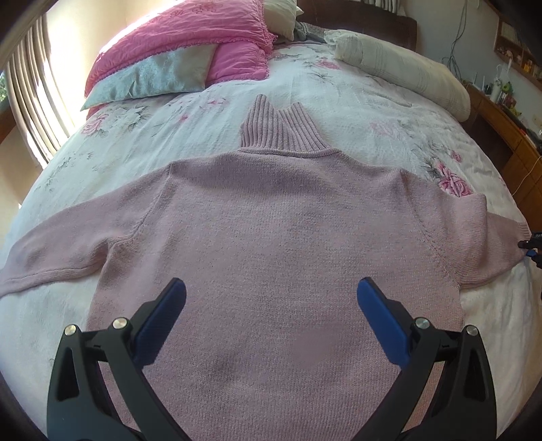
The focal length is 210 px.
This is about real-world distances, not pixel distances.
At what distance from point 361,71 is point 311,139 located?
0.618 m

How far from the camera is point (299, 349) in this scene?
157mm

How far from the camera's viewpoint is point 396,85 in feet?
1.988

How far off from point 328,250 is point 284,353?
11.2 centimetres

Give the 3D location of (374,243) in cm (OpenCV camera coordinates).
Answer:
(11.4, 2.2, 21.1)

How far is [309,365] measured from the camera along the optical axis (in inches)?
5.83

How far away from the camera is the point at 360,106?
394 mm

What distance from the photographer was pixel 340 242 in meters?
0.215

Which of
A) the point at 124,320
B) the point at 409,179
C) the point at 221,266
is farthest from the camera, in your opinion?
the point at 409,179

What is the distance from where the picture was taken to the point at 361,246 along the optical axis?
0.691ft

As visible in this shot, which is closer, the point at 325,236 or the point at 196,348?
the point at 196,348

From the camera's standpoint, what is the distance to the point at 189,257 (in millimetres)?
210

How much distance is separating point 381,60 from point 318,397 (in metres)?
0.960

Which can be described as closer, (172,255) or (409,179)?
(172,255)

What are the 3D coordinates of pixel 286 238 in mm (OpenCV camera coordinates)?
(15, 16, 219)

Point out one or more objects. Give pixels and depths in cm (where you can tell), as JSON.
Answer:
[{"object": "floral bedspread", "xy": [390, 136], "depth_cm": 32.1}, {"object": "striped beige curtains", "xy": [30, 102]}, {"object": "bright pink quilted pillow", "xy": [190, 41]}]

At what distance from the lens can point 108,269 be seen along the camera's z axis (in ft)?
0.630

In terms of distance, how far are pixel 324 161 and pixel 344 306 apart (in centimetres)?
18.9
